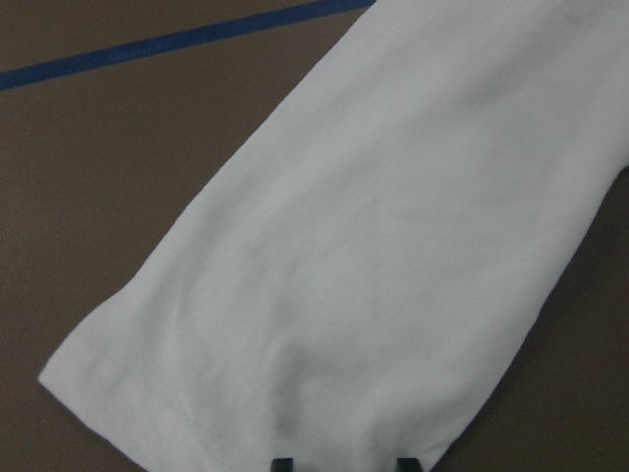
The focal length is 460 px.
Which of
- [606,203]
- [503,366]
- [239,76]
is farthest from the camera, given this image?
[239,76]

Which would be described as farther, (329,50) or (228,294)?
(329,50)

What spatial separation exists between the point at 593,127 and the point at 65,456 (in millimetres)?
239

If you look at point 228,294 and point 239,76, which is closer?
point 228,294

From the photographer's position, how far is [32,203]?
0.184 metres

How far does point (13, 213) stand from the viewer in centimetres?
18.2

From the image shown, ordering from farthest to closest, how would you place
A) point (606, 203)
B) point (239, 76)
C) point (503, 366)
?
point (239, 76) > point (606, 203) > point (503, 366)

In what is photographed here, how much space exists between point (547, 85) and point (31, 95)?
0.228 m

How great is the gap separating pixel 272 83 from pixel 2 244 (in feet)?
0.421

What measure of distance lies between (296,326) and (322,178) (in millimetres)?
61

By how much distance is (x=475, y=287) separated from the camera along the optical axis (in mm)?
172

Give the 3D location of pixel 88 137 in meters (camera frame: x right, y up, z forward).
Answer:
(-0.096, 0.043, 0.194)

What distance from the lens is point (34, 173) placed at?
0.188 meters

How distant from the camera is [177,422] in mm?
157

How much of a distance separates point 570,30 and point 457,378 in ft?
0.556

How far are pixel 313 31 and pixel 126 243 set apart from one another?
12.7 cm

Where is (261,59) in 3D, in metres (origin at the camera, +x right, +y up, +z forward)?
(-0.024, 0.081, 0.208)

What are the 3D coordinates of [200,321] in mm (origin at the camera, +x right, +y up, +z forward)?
(-42, -30, 169)

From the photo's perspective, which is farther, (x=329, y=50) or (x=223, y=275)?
(x=329, y=50)

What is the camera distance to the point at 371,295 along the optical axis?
0.172 m

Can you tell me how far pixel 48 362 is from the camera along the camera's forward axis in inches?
6.43

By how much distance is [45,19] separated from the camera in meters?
0.215

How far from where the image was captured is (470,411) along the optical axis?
0.158m
